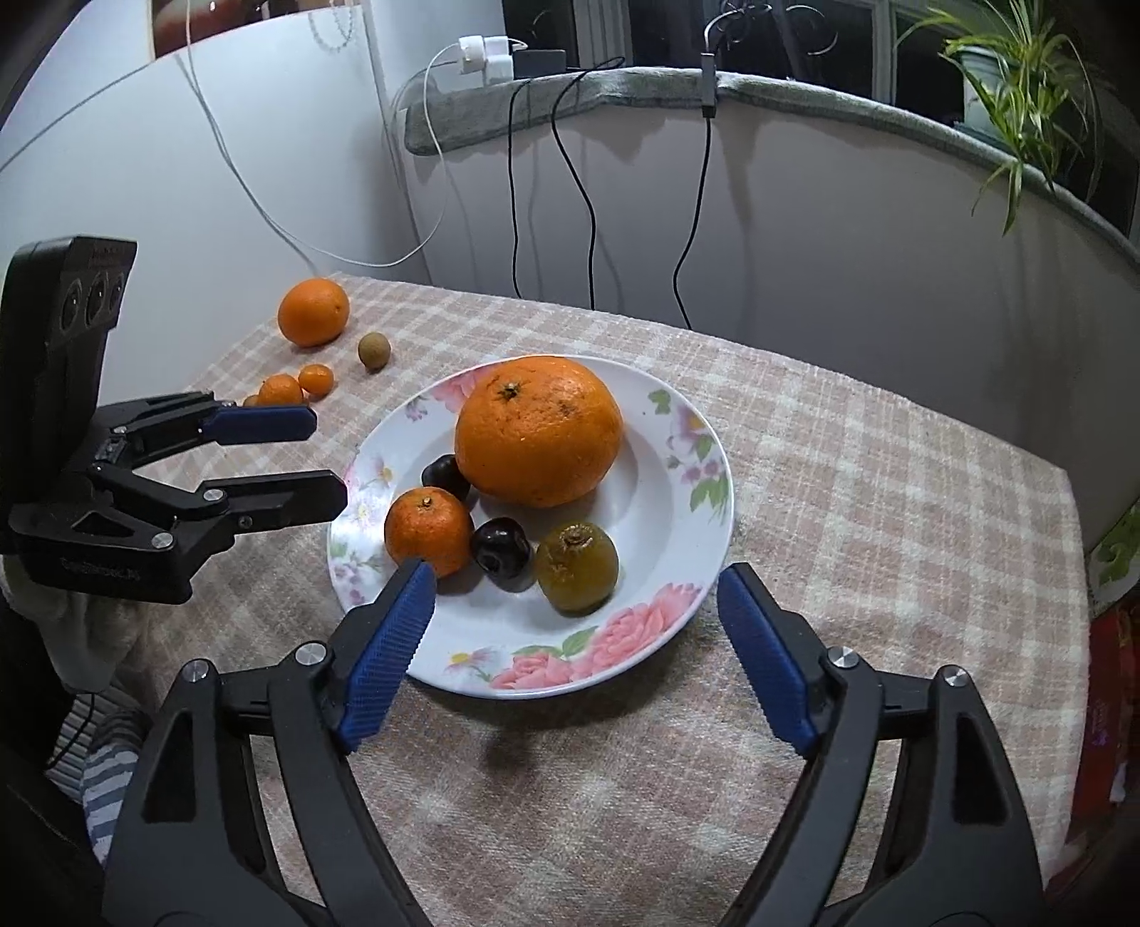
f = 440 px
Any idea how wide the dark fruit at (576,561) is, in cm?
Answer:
3
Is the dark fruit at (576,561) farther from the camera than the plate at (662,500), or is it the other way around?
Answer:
plate
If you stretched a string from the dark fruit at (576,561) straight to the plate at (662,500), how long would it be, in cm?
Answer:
5
